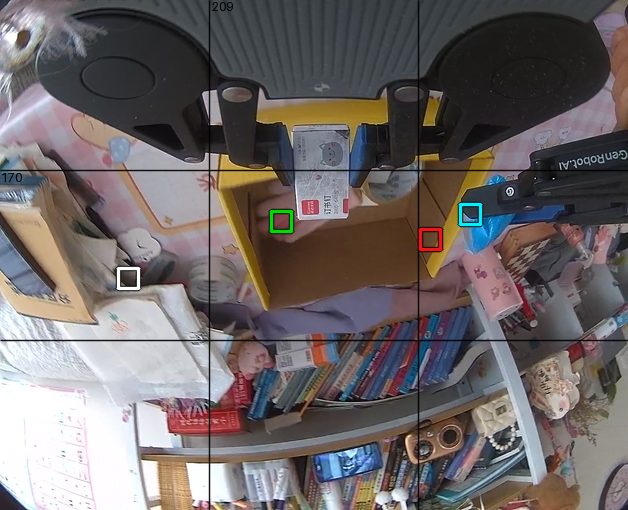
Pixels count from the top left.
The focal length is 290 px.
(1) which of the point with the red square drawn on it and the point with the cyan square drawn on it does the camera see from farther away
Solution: The point with the red square drawn on it
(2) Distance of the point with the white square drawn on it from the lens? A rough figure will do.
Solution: 16 inches
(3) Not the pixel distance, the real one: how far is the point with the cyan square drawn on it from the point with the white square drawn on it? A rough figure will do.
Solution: 19 inches
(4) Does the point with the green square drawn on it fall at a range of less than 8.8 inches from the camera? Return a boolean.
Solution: False
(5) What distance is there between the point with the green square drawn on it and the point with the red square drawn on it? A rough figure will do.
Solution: 8 inches
